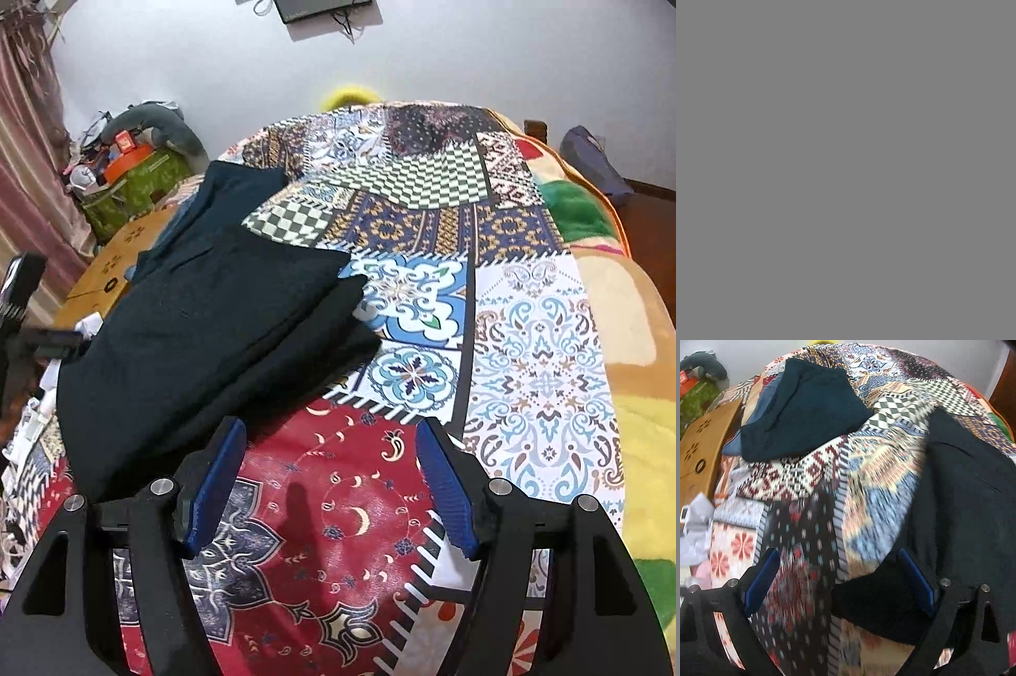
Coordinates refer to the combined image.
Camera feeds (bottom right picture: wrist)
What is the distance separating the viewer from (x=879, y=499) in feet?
0.464

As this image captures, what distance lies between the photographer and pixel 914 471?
15.7cm

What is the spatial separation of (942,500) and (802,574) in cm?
15.5

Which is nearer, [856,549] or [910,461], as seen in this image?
[856,549]

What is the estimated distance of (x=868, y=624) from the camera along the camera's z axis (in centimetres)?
9.3

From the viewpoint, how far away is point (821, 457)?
228 millimetres

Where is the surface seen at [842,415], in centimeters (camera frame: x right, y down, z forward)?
(-0.9, -17.0, 25.9)

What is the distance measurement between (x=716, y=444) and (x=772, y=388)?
22.3 cm

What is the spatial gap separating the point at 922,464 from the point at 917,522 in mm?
77

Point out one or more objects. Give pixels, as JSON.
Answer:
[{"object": "wooden board", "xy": [695, 461]}, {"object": "green bag", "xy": [687, 401]}]

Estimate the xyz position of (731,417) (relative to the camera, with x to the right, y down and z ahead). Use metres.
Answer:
(-0.377, -0.300, 0.355)

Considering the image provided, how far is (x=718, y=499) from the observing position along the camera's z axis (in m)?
0.300

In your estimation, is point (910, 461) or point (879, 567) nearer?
point (879, 567)

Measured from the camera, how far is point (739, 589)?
0.196 feet

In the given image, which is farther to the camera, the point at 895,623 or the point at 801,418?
the point at 801,418

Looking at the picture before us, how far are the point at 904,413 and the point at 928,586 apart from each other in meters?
0.226

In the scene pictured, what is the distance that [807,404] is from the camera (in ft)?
0.910

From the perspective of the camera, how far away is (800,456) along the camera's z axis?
272mm
